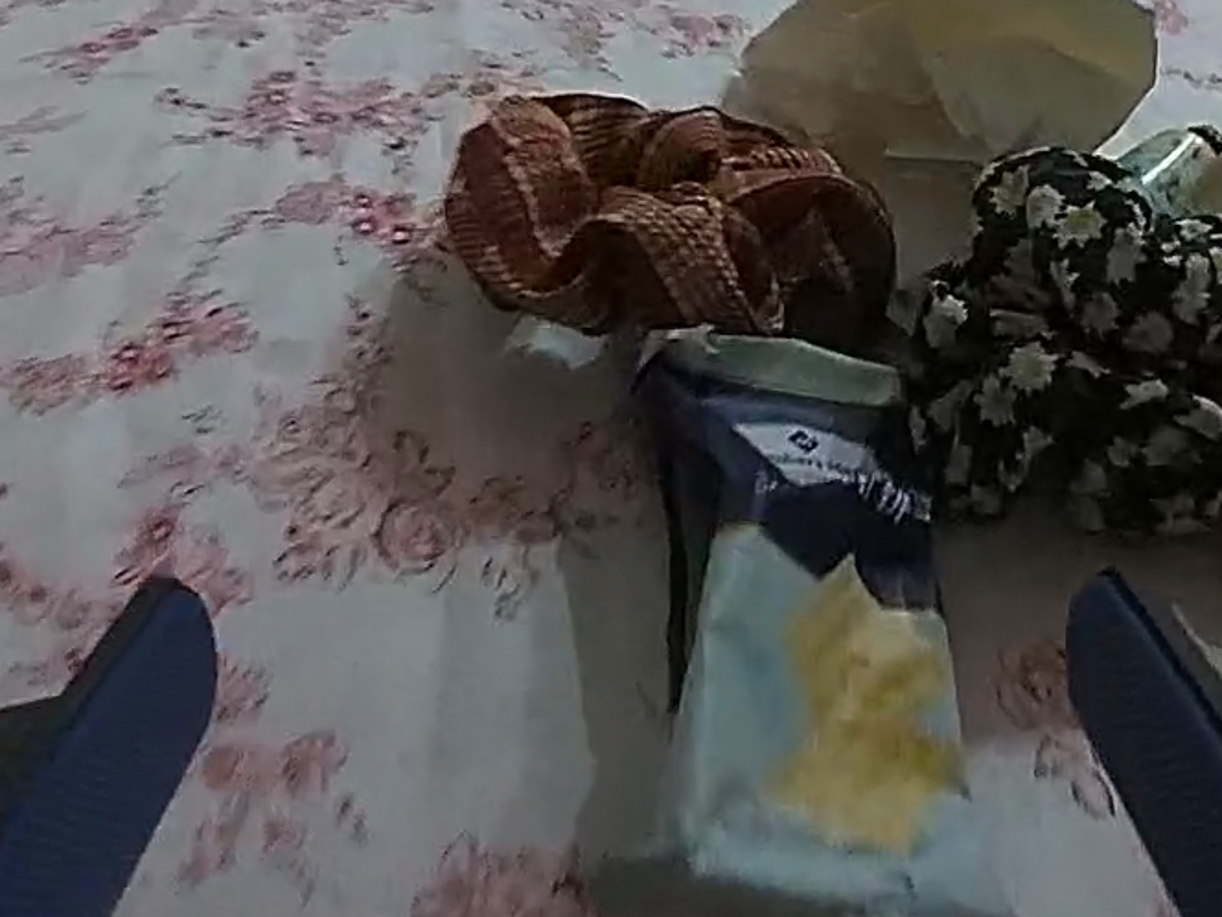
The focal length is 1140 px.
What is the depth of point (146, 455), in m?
0.209
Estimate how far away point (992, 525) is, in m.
0.204
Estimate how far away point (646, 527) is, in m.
0.202
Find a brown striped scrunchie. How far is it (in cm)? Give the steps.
Location: (597, 216)
Edge pixels: (448, 203), (890, 233)
Size in pixels = √((890 − 448)² + (233 − 203)²) = 443 px
Real size ≈ 9.0 cm
Depth = focal length × real size / size in pixels = 1140 × 9.0 / 443 = 23.2 cm
